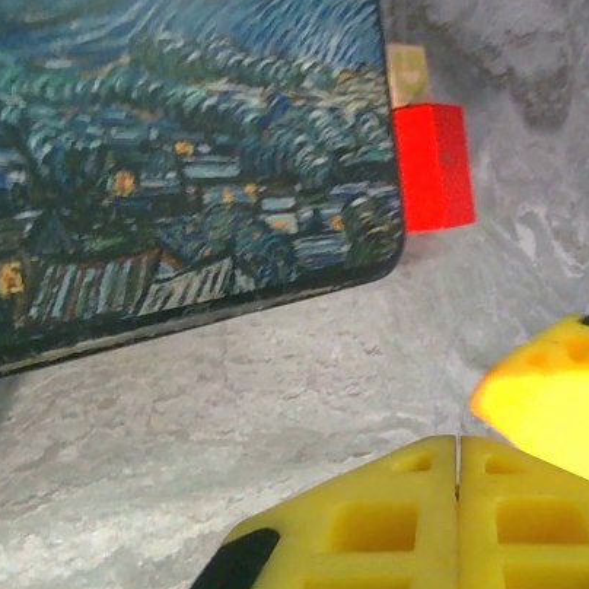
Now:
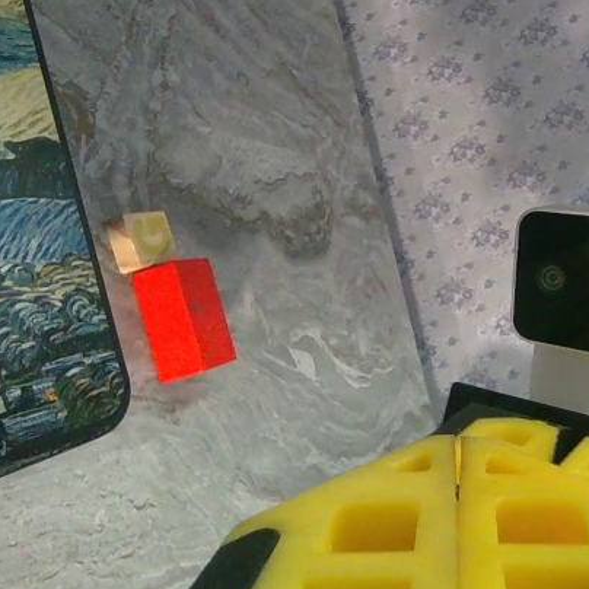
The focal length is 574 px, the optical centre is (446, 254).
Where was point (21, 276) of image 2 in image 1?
[319, 78]
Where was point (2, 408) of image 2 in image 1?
[294, 228]
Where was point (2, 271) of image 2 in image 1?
[302, 69]
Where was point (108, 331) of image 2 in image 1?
[393, 163]
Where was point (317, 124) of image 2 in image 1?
out of view
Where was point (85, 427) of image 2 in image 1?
[364, 267]
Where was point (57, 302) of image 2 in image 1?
[349, 118]
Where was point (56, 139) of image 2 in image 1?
out of view
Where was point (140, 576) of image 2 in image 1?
[363, 416]
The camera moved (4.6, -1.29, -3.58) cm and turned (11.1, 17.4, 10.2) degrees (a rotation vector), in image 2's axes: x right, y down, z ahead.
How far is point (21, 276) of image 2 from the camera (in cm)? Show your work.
Match in image 1: (319, 78)
Lens distortion: too large to triangulate
Depth by eye ~ 16.0 cm
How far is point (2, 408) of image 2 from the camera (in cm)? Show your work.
Match in image 1: (294, 228)
Lens distortion: too large to triangulate
Depth by eye ~ 14.6 cm
